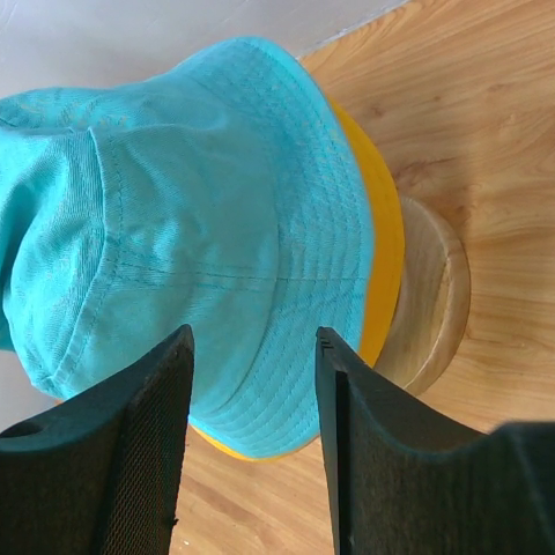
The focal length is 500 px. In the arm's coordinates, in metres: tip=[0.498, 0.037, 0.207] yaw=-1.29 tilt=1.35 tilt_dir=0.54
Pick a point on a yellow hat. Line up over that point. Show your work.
Yellow hat: pixel (380, 230)
Spot straight below the gripper: (534, 395)
Offset right in the picture ≈ -0.017 m
Offset up in the picture ≈ 0.071 m
Picture right, in the arm's axes = (cos(yaw), sin(yaw)) = (cos(-1.29), sin(-1.29)) = (0.277, -0.961)
Picture up, in the arm's axes = (-sin(yaw), cos(yaw)) = (0.961, 0.277)
Move = offset right · picture right + offset up · picture up = -0.017 · (0.277, -0.961) + 0.071 · (0.961, 0.277) = (0.064, 0.036) m
Target = tip + move = (0.498, 0.037) + (0.064, 0.036) = (0.562, 0.073) m
Distance to move = √(0.064² + 0.036²) = 0.073 m
Already lined up (within 0.02 m)? 0.073 ≥ 0.02, so no
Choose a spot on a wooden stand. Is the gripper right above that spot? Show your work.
Wooden stand: pixel (433, 289)
Spot straight below the gripper: (534, 395)
Offset right in the picture ≈ -0.043 m
Offset up in the picture ≈ 0.067 m
Picture right, in the arm's axes = (cos(yaw), sin(yaw)) = (cos(-1.29), sin(-1.29)) = (0.277, -0.961)
Picture up, in the arm's axes = (-sin(yaw), cos(yaw)) = (0.961, 0.277)
Move = offset right · picture right + offset up · picture up = -0.043 · (0.277, -0.961) + 0.067 · (0.961, 0.277) = (0.052, 0.060) m
Target = tip + move = (0.498, 0.037) + (0.052, 0.060) = (0.550, 0.097) m
Distance to move = √(0.052² + 0.060²) = 0.079 m
Lined up (within 0.02 m)? 0.079 ≥ 0.02, so no
